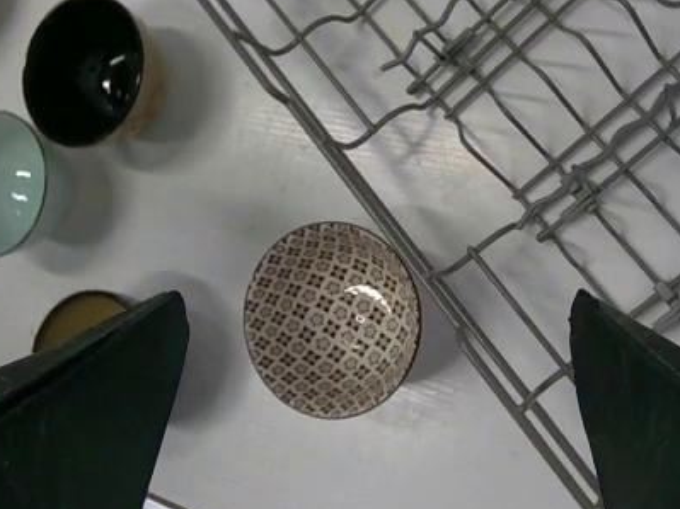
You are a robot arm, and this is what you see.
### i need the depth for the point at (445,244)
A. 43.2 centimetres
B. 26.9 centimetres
A.

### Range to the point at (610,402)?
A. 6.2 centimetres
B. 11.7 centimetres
B.

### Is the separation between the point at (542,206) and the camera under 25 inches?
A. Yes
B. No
A.

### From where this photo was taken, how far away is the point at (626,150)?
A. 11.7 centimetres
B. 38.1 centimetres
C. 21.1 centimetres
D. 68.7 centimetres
B.

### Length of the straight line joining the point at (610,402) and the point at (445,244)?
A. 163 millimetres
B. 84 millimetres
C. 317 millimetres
C.

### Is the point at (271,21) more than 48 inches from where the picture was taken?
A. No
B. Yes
A.

